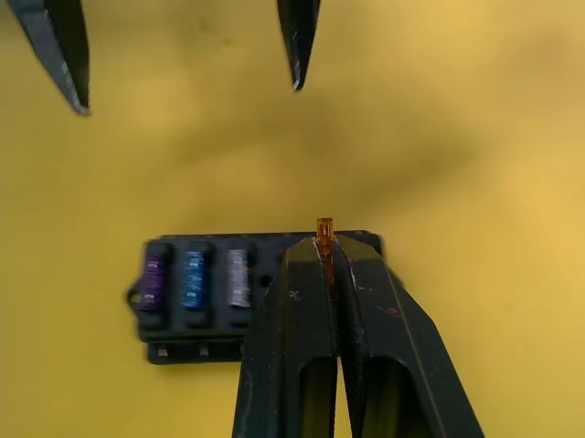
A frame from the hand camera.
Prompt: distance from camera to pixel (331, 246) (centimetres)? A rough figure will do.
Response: It's roughly 9 centimetres from the lens.

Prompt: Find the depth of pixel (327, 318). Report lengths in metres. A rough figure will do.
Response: It's 0.06 metres away.

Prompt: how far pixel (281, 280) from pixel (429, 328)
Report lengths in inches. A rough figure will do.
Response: I'd say 1 inch.

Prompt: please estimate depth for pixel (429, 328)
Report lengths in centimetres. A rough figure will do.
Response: 6 centimetres from the camera.

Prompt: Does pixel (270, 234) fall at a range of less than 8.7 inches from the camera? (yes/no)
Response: Yes

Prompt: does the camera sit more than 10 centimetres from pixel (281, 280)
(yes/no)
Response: No

